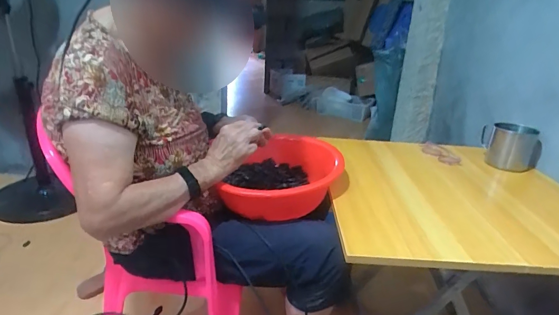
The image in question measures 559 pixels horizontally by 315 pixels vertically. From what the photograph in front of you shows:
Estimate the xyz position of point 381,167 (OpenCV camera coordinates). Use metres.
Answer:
(0.319, 0.030, 1.143)

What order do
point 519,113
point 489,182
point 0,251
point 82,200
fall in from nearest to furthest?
1. point 82,200
2. point 489,182
3. point 519,113
4. point 0,251

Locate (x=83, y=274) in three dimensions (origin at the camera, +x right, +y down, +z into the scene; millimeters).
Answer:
(-639, 380, 1191)

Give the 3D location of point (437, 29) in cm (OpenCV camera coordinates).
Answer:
(69.0, -55.5, 159.5)

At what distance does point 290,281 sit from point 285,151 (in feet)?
1.118

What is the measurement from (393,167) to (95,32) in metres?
0.867

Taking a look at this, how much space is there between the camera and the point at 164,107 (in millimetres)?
762

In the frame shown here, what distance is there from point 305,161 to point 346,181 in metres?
0.199

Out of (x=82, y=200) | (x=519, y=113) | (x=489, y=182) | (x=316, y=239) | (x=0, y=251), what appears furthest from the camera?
(x=0, y=251)

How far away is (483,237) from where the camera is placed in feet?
3.497

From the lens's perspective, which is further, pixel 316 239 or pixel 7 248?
pixel 7 248

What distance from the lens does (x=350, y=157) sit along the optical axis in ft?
3.785

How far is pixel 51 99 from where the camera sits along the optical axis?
0.661 meters

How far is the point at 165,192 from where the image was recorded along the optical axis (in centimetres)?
64.9

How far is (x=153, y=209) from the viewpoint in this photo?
2.087 feet

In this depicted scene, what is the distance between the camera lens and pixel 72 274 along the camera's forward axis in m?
1.187

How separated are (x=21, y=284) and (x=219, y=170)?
0.937m

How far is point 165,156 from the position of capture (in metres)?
0.734

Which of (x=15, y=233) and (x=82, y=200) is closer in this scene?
(x=82, y=200)

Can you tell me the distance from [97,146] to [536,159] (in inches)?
42.32

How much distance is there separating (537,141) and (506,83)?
36.7 centimetres

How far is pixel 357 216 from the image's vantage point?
1215 mm

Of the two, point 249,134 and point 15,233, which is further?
point 15,233
